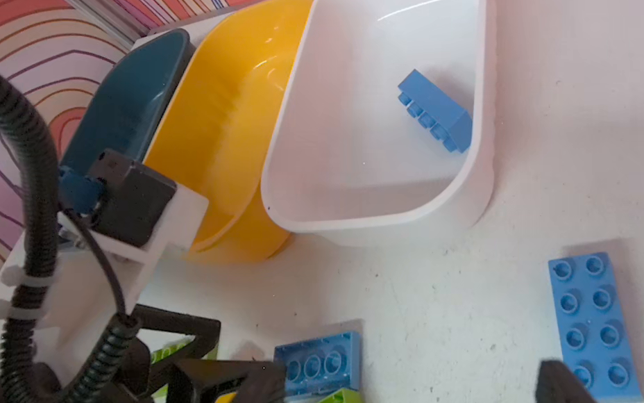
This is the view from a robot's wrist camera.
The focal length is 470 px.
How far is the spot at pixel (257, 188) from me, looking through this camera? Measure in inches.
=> 13.8 inches
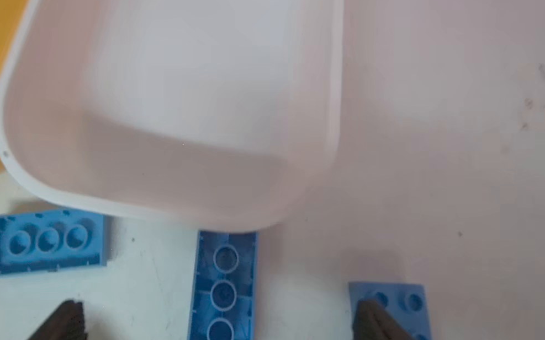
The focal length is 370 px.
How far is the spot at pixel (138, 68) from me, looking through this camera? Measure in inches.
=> 9.2 inches
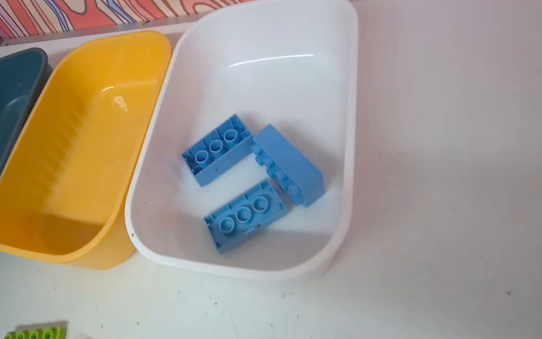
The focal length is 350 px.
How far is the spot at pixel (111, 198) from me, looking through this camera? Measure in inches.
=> 13.4 inches
